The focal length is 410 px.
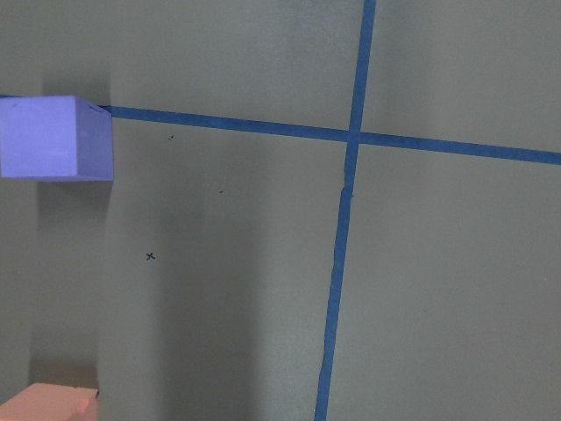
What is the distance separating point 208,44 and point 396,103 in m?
0.172

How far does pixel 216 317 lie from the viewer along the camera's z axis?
35.8 cm

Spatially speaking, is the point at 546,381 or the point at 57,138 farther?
the point at 546,381

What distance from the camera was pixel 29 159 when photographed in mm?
300

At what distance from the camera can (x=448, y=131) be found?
1.143 feet

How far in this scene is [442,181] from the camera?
0.349 meters

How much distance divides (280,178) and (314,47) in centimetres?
11.7

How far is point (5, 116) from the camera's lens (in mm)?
301

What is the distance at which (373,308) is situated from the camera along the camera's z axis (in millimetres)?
353

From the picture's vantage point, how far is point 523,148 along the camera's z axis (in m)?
0.346

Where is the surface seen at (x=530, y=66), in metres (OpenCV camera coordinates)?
(0.213, -0.122, 0.345)

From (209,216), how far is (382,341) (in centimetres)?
18.7

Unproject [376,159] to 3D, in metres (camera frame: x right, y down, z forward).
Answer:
(0.082, -0.043, 0.351)

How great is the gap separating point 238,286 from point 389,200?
151 millimetres

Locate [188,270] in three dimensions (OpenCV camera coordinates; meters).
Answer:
(-0.083, 0.054, 0.358)

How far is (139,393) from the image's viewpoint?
1.185ft

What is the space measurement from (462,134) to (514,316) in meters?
0.163

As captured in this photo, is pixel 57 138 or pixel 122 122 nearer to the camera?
pixel 57 138

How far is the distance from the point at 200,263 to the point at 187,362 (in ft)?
0.292

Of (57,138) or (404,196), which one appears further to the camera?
(404,196)

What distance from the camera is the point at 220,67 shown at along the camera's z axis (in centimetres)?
35.4
